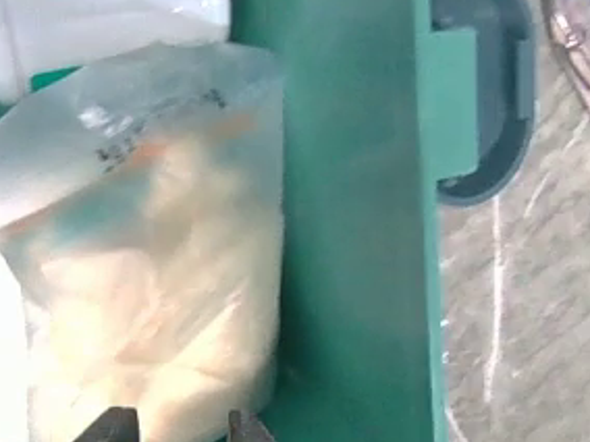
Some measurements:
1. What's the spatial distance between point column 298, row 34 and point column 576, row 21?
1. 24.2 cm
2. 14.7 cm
2
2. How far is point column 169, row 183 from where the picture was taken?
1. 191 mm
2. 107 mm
1
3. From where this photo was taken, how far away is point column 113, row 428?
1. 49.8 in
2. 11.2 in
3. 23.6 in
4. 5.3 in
4
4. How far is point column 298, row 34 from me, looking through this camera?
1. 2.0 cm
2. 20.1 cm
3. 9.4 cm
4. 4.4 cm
2
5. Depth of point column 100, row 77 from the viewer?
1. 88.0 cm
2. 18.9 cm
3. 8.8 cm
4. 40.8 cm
2
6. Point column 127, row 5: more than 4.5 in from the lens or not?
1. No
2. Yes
2
